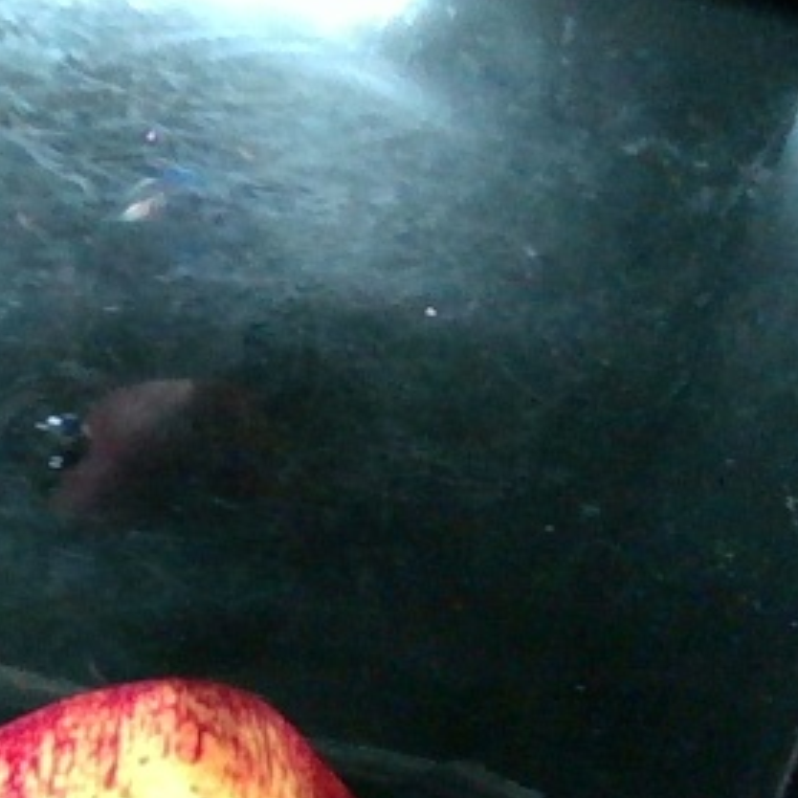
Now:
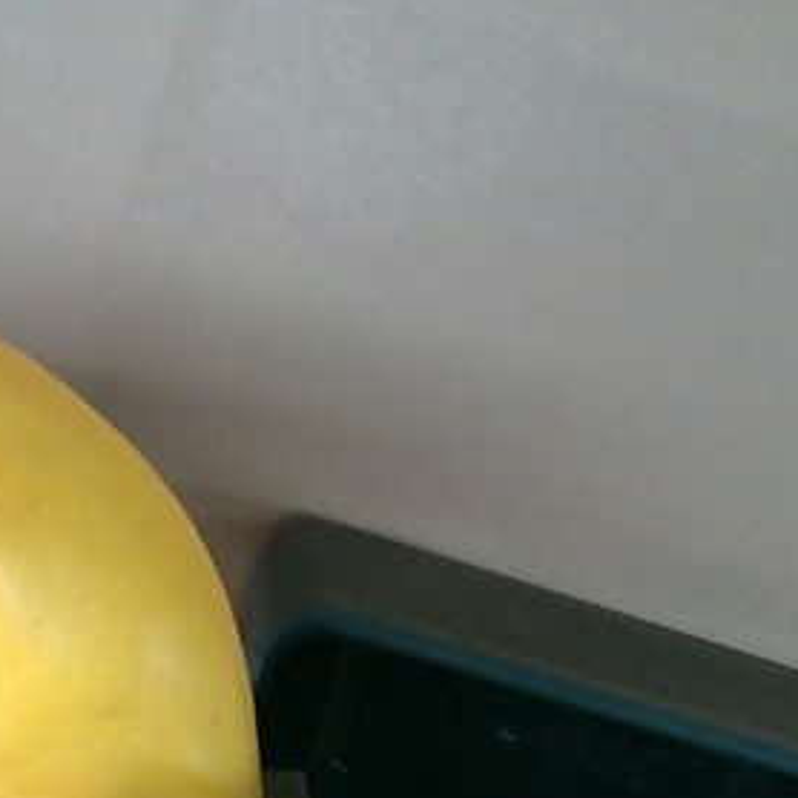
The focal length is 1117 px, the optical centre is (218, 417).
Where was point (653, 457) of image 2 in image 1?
out of view
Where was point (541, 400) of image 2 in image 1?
out of view
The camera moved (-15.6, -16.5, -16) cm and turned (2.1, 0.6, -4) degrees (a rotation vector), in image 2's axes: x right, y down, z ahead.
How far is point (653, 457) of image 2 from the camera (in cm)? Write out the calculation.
Same point in image 1: out of view, so can't triangulate
Depth by eye ≈ 31.9 cm
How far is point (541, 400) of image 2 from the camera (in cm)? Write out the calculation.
Same point in image 1: out of view, so can't triangulate
Depth by eye ≈ 31.5 cm
